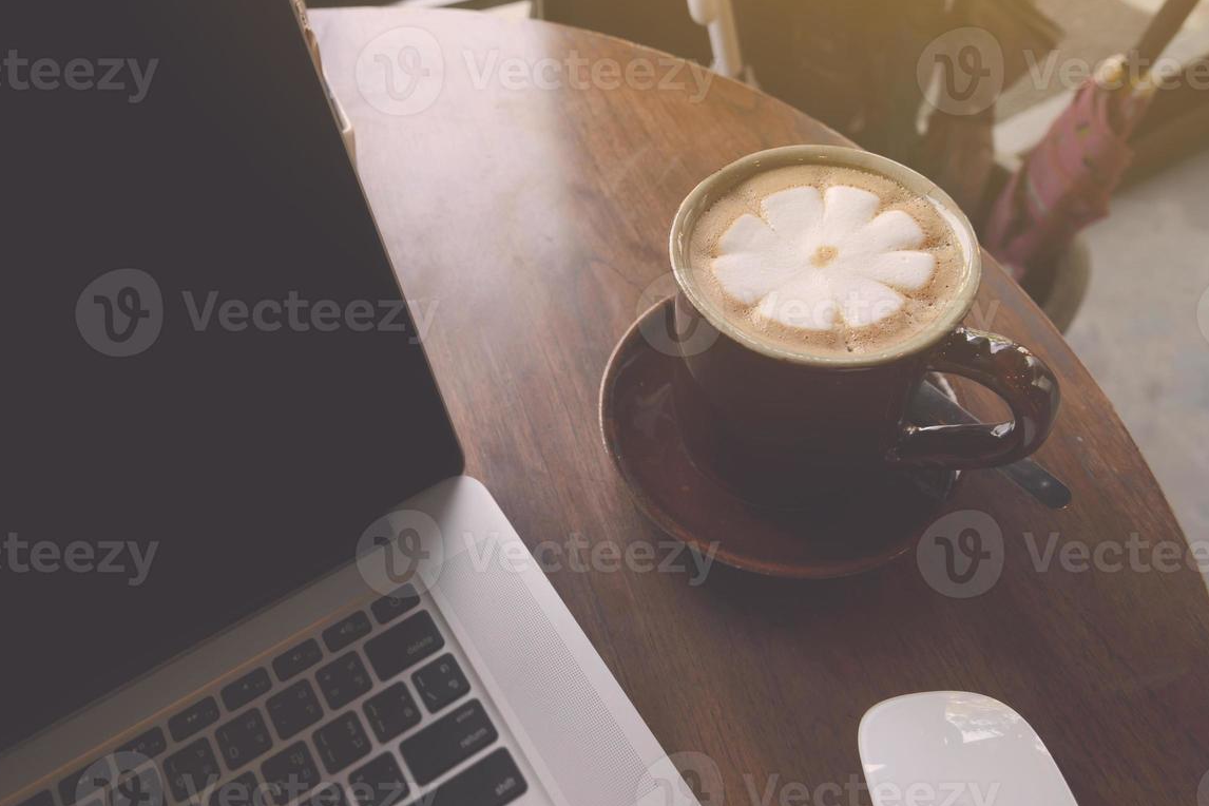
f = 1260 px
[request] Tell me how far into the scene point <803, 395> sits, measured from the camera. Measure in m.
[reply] The camera is 0.364 meters from point <803, 395>.
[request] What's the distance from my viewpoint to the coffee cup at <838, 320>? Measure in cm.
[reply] About 37.0 centimeters from the camera.
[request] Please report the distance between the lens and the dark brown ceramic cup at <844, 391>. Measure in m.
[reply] Looks like 0.360 meters.
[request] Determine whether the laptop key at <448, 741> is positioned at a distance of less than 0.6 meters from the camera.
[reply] yes
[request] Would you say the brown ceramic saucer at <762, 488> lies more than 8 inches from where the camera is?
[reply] yes
